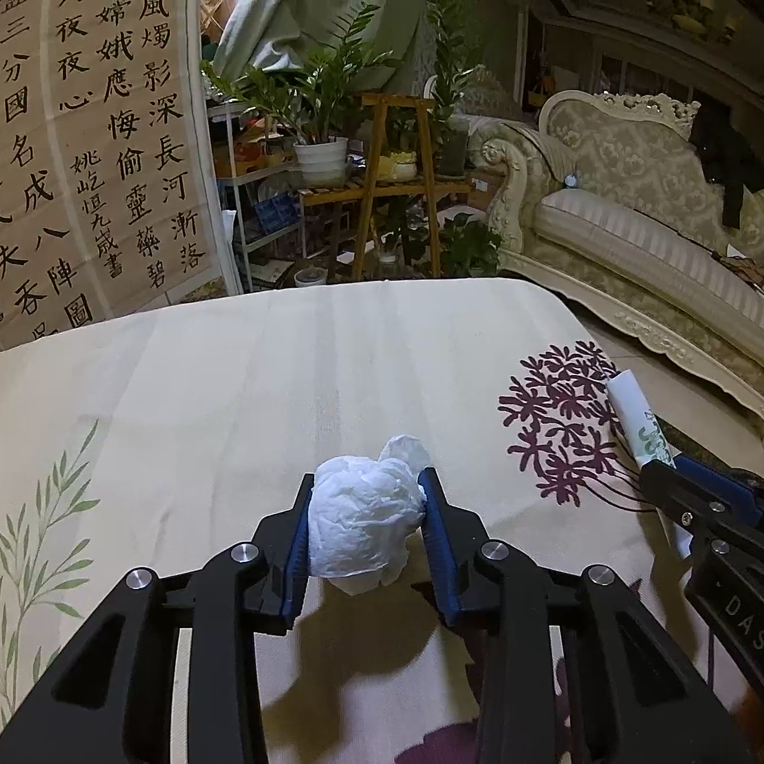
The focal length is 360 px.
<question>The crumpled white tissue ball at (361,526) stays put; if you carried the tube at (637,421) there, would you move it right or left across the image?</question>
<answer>left</answer>
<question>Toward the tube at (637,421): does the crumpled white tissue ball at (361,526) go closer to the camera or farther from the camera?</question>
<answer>farther</answer>
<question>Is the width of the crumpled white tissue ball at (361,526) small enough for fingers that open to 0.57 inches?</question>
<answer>nope</answer>
